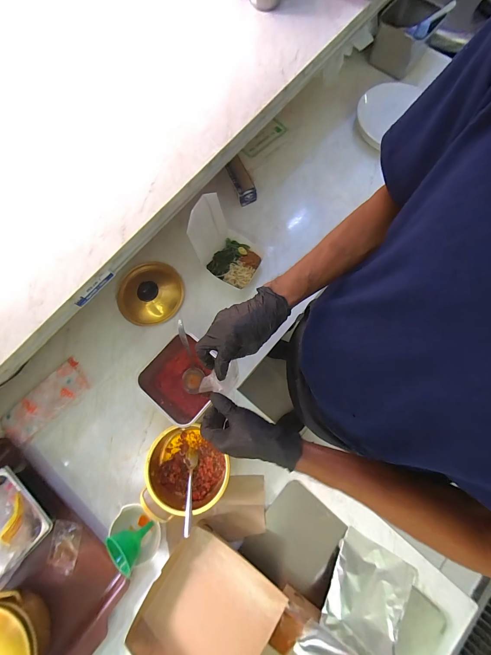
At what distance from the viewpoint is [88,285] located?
0.535 meters

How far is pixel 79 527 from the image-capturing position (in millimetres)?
611

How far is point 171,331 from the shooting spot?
2.338 ft

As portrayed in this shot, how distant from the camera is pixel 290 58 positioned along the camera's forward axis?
0.639m

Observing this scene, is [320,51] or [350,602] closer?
[350,602]

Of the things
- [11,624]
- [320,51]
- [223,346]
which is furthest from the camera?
[320,51]

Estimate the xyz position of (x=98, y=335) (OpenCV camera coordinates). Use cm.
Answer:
(-39.0, 2.0, 71.4)

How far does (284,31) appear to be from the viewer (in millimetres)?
652

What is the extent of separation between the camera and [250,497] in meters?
0.605

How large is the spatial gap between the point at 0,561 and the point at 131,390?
14.73 inches

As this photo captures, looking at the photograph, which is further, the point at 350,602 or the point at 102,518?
the point at 102,518

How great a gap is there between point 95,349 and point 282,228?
61.1 cm

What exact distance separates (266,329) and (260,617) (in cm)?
59.0

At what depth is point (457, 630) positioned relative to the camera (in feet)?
1.746

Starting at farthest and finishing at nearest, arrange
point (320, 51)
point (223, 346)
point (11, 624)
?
point (320, 51) > point (11, 624) > point (223, 346)

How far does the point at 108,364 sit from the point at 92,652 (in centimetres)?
57.5

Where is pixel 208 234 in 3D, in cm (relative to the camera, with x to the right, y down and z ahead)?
(-9.0, -22.3, 64.9)

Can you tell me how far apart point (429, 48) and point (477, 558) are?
125.0 centimetres

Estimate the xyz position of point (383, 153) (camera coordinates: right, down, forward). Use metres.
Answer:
(0.173, -0.219, 0.339)

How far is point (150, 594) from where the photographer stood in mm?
539

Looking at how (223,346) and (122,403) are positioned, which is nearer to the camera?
(223,346)

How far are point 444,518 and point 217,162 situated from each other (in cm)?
71.0

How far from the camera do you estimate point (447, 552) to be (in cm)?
28.4
